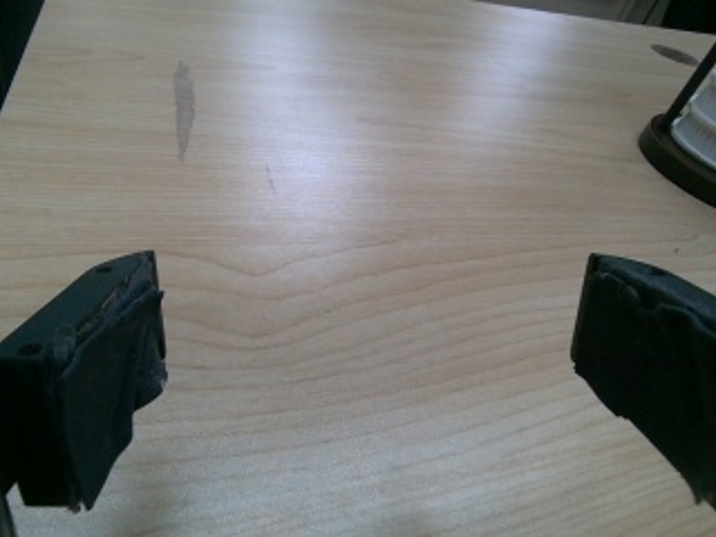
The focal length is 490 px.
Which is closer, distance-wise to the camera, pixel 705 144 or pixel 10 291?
pixel 10 291

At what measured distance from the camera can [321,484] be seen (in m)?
0.117

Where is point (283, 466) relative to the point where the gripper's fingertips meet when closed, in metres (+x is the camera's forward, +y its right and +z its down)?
(0.004, -0.019, 0.041)

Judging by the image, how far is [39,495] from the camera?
0.208 feet

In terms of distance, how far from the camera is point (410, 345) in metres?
0.156

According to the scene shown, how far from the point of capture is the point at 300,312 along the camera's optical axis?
154mm

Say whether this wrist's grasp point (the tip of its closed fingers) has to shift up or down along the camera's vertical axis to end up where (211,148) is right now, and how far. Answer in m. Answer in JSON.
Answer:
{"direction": "up", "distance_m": 0.059}

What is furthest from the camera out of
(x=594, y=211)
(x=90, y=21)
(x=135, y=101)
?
(x=90, y=21)

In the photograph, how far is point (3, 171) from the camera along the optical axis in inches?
6.49

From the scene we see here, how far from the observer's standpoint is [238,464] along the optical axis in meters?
0.116

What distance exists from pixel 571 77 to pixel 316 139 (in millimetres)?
252

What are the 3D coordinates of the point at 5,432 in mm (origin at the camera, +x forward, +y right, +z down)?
(60, -46, 22)

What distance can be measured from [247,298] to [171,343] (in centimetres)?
2.8

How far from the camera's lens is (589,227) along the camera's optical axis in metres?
0.232

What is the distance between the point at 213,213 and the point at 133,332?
10.5 cm

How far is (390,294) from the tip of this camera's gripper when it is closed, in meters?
0.056

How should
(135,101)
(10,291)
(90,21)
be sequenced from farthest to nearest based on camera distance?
1. (90,21)
2. (135,101)
3. (10,291)

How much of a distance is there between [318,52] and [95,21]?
13.2 centimetres

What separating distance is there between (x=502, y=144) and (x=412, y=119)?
0.051 metres

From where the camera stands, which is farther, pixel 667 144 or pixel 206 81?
pixel 667 144

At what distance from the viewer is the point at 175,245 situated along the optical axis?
0.528 feet

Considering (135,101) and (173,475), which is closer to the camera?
(173,475)

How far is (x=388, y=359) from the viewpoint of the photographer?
5.88 inches

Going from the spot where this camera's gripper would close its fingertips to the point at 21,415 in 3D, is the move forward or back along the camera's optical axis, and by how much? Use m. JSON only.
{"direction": "back", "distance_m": 0.055}

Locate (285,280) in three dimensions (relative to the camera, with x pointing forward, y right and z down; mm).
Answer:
(162, -25, 4)

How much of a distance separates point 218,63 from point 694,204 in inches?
10.64

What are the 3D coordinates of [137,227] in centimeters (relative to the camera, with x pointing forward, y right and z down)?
(16.2, -7.6, -1.4)
